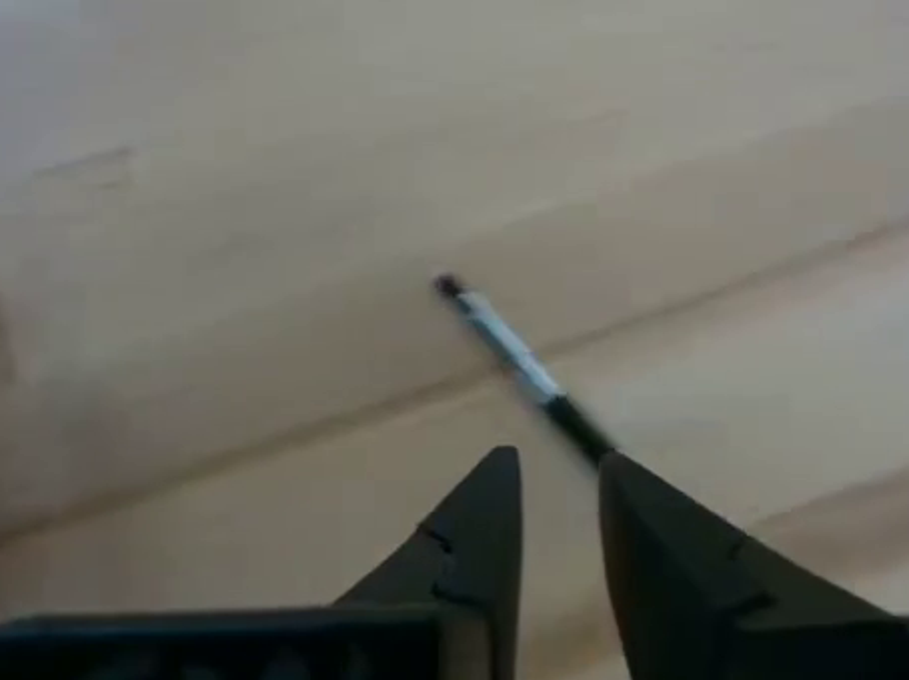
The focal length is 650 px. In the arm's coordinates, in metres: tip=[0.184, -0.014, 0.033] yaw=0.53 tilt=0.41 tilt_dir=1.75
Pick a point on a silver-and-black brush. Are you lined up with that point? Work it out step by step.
Silver-and-black brush: at (511, 355)
Spot straight below the gripper: (528, 454)
Error right in the picture ≈ -0.004 m
Error up in the picture ≈ 0.023 m
Picture right, in the arm's axes = (cos(yaw), sin(yaw)) = (cos(0.53), sin(0.53)) = (0.863, 0.506)
Picture up, in the arm's axes = (-sin(yaw), cos(yaw)) = (-0.506, 0.863)
Move = error right × picture right + error up × picture up = -0.004 × (0.863, 0.506) + 0.023 × (-0.506, 0.863) = (-0.015, 0.018) m
New position = tip + move = (0.184, -0.014) + (-0.015, 0.018) = (0.169, 0.004) m
Distance to move = √((-0.015)² + 0.018²) = 0.023 m
Lined up (within 0.02 m)? 0.023 ≥ 0.02, so no
